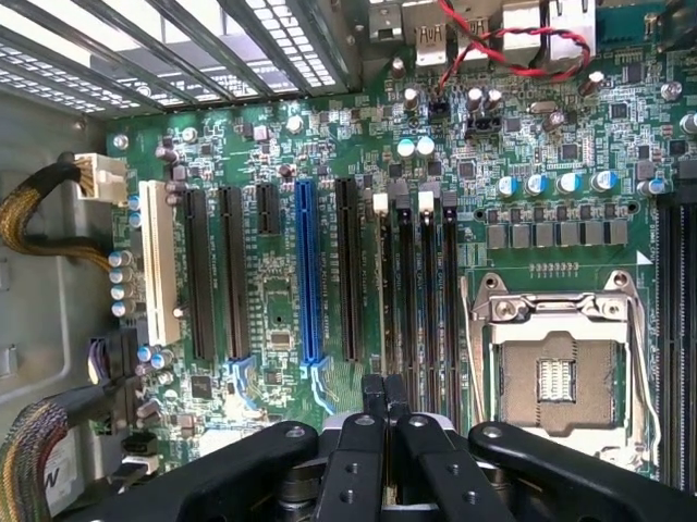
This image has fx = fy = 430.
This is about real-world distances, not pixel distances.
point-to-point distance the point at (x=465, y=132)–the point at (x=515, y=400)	12.8 centimetres
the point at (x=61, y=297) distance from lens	21.4 centimetres
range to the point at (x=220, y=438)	22.9 centimetres
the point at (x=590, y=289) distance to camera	19.4 centimetres
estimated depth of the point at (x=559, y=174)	19.5 centimetres
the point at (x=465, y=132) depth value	19.6 centimetres
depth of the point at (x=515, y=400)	20.2 centimetres
